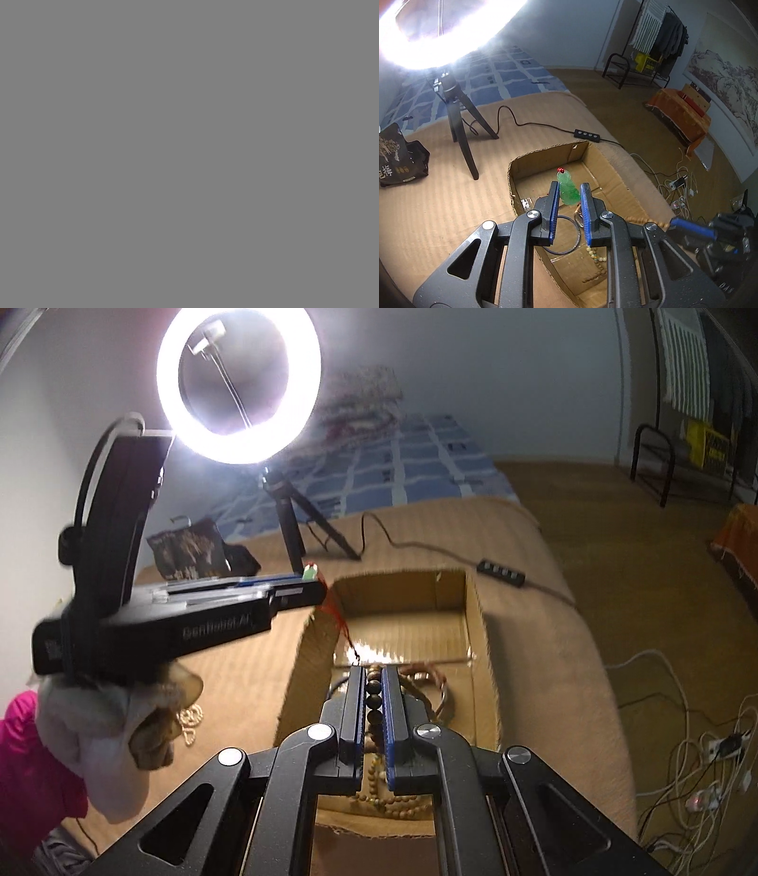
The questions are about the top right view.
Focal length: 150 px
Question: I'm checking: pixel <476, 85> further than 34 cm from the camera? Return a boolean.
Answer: true

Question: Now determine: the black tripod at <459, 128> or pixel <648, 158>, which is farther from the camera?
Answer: pixel <648, 158>

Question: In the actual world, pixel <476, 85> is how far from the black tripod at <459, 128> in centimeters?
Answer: 41.7

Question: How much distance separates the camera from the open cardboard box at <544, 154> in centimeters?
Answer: 25.2

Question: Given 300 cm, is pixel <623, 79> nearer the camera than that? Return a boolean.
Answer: true

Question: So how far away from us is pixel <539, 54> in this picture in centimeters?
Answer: 130.7

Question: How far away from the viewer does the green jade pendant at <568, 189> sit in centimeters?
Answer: 11.9

